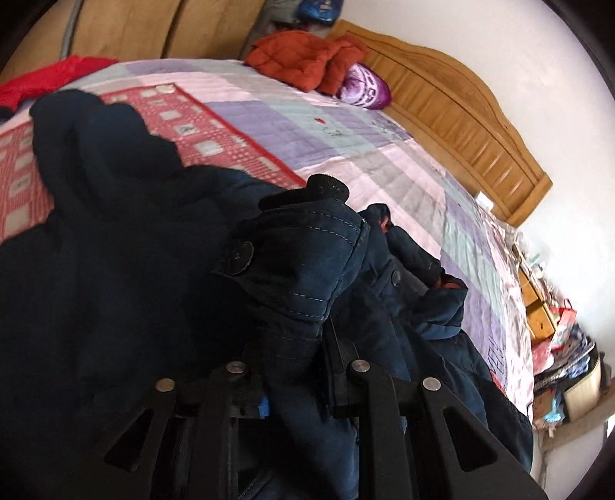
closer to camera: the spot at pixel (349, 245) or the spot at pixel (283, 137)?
The spot at pixel (349, 245)
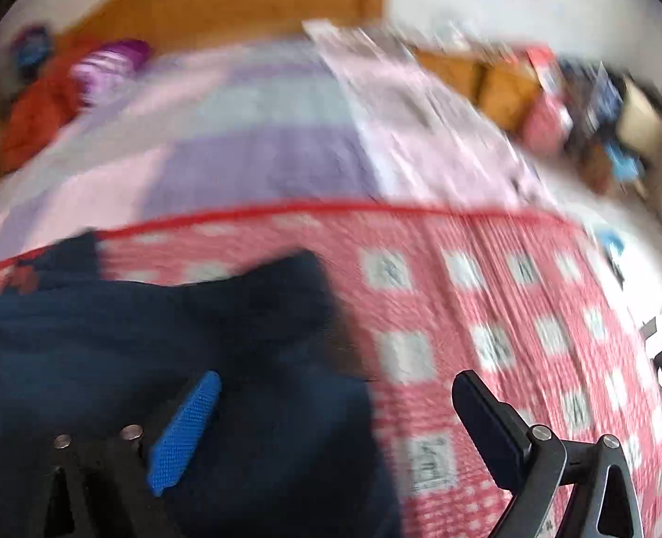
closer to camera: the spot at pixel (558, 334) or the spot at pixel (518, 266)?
The spot at pixel (558, 334)
